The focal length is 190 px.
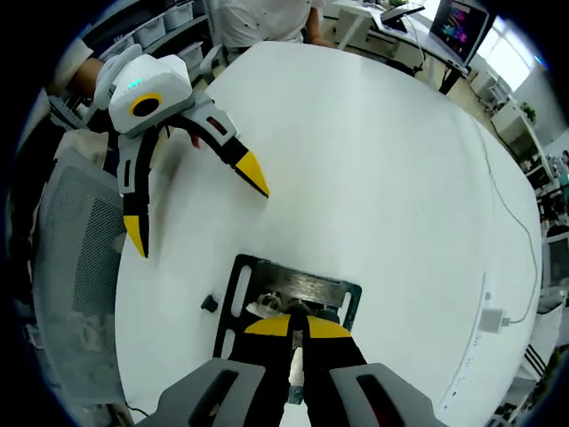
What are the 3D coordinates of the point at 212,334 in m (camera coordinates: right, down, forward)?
(-0.090, 0.122, 0.173)

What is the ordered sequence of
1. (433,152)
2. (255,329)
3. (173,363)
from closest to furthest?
(255,329) < (173,363) < (433,152)

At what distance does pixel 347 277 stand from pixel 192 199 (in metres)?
0.202

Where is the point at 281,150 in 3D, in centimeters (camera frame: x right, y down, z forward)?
(-1.5, -9.4, 22.3)

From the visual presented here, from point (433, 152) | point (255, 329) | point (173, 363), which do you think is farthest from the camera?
point (433, 152)

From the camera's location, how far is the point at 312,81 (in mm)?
261

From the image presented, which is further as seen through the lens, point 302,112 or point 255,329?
point 302,112

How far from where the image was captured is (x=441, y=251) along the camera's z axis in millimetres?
200

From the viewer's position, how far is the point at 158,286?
0.181 metres

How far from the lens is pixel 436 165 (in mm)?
231

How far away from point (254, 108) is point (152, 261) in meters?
0.257

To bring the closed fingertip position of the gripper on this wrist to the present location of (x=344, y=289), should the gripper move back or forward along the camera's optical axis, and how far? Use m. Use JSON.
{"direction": "forward", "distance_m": 0.022}

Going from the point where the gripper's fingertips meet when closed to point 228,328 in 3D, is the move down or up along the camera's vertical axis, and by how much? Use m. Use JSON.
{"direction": "down", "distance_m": 0.047}

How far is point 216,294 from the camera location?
18.3cm

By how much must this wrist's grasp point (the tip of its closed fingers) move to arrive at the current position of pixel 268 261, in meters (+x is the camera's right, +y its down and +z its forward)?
(-0.030, -0.025, 0.066)

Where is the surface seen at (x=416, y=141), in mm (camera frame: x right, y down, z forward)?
(201, -137, 239)

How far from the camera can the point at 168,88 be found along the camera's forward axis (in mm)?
91

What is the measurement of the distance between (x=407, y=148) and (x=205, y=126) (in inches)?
10.76

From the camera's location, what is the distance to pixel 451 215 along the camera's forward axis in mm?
213

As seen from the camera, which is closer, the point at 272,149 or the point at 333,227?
the point at 333,227

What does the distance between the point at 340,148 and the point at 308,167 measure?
5.4 centimetres

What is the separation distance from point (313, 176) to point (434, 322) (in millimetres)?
256

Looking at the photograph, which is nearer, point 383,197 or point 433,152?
point 383,197

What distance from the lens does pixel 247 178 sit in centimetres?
17.5

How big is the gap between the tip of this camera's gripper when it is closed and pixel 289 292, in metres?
0.023

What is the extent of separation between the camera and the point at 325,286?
0.148 metres

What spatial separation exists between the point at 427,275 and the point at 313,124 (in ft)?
0.836
